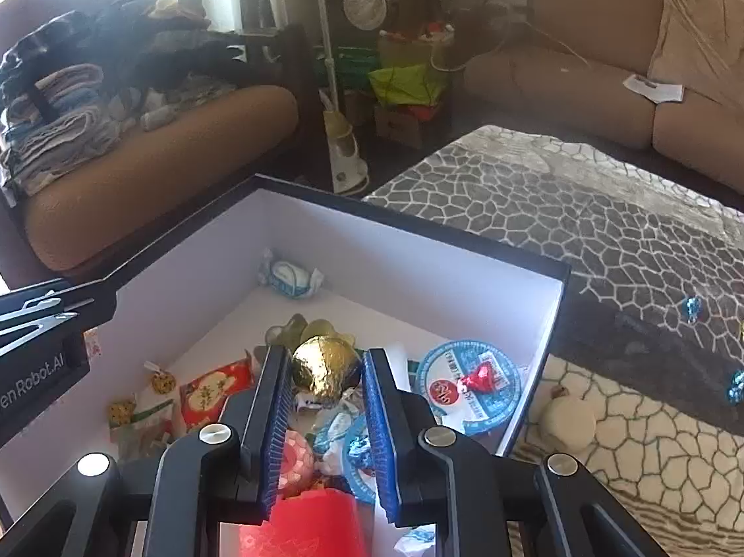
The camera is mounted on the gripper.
- the gold bar wrapper at (325, 367) grip opening: 0.8 inches
- Distance (the box at (412, 283), the gold bar wrapper at (325, 367)): 8.9 inches
- lens-to-gold bar wrapper at (325, 367) distance: 4.4 inches
